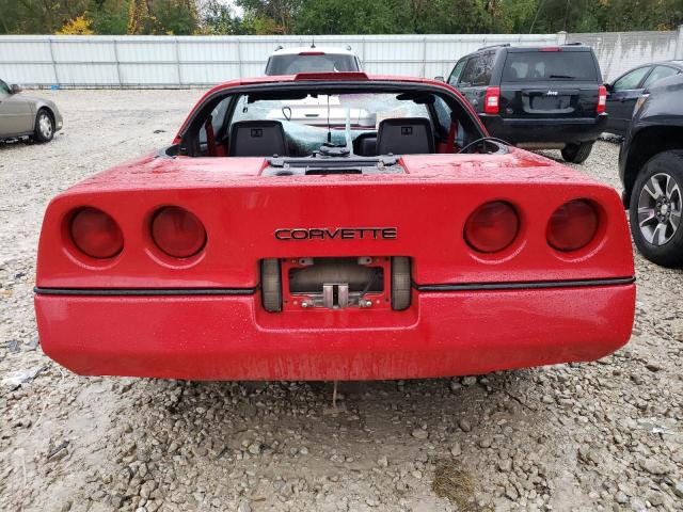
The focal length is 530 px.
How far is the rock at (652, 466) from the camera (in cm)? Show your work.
Edges: (639, 461), (667, 472)
Actual span: about 11.6 cm
Span in pixels = sqrt((667 - 639)^2 + (472 - 461)^2) = 30 px
Distance = focal length * actual span / span in pixels = 530 * 11.6 / 30 = 204.9 cm
